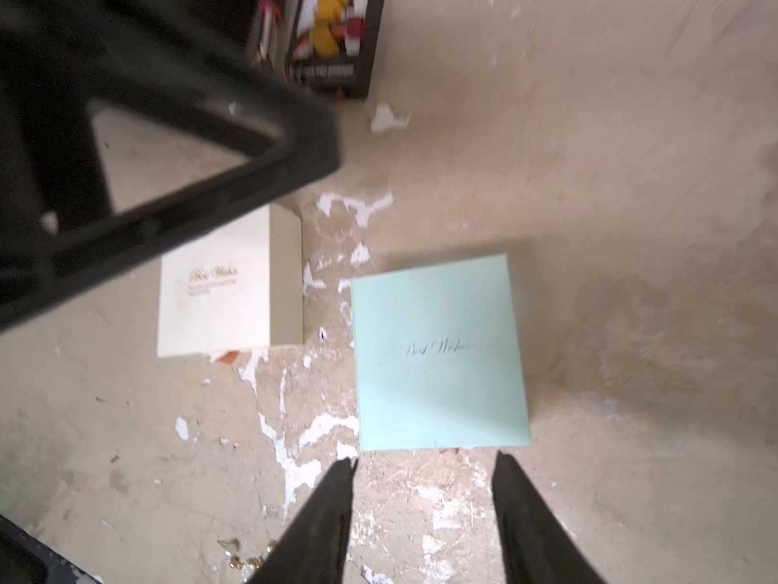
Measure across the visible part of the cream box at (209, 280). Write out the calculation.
True span: about 10.0 cm
Edges: (159, 282), (302, 279)
Span in pixels = sqrt((302 - 159)^2 + (282 - 279)^2) = 143 px
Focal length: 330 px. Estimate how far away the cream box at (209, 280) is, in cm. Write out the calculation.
Depth = focal length * true span / span in pixels = 330 * 10.0 / 143 = 23.1 cm
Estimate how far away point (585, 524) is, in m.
0.181
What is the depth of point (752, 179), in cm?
18.3
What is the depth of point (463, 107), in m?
0.233
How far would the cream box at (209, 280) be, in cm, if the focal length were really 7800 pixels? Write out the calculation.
Depth = focal length * true span / span in pixels = 7800 * 10.0 / 143 = 545.5 cm
